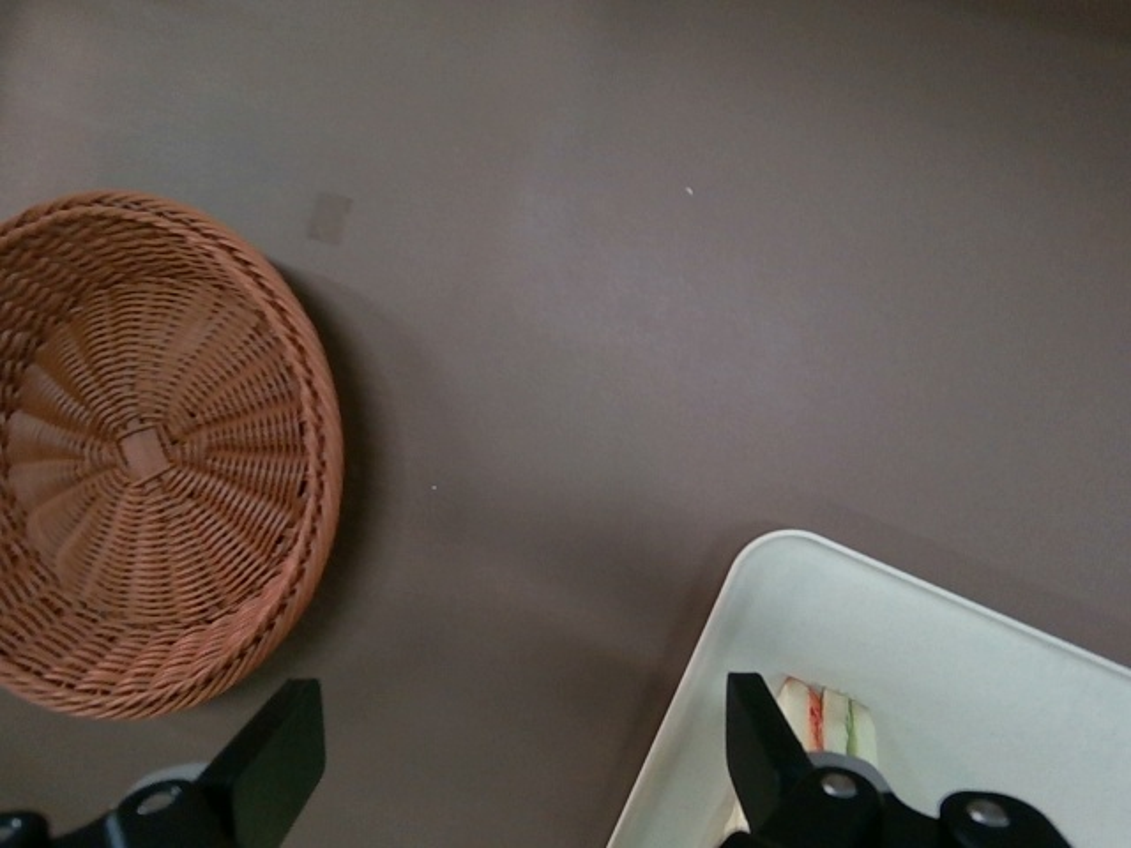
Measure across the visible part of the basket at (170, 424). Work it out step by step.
Physical size ≈ 27.7 cm
Opposite edges: (171, 204), (171, 711)
Apparent size = 711 − 204 = 507 px
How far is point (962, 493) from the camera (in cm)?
35.5
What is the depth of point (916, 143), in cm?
35.9
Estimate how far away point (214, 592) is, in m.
0.41
